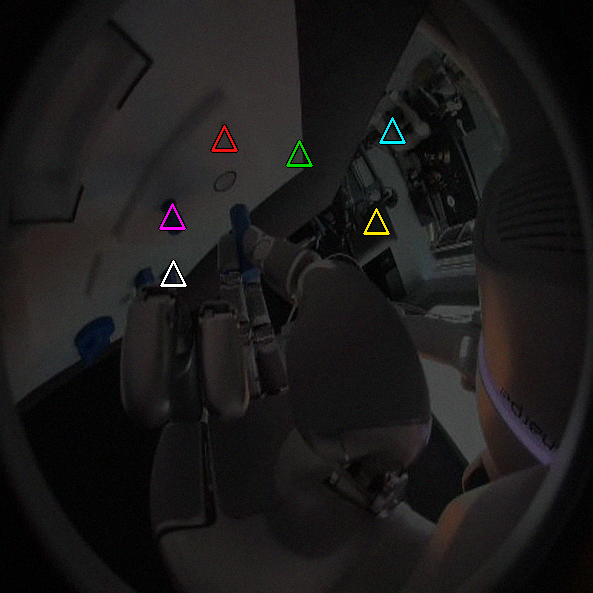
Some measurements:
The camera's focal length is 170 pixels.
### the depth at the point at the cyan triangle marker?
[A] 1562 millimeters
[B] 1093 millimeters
[A] 1562 millimeters

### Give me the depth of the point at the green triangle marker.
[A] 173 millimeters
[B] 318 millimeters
[A] 173 millimeters

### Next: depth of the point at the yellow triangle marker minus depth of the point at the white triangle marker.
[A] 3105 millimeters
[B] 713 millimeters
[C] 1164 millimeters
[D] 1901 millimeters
[C] 1164 millimeters

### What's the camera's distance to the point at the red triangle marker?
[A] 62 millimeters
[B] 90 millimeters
[B] 90 millimeters

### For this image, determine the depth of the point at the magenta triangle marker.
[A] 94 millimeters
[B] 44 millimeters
[A] 94 millimeters

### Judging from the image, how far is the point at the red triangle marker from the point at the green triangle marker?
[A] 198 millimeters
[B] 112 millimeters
[B] 112 millimeters

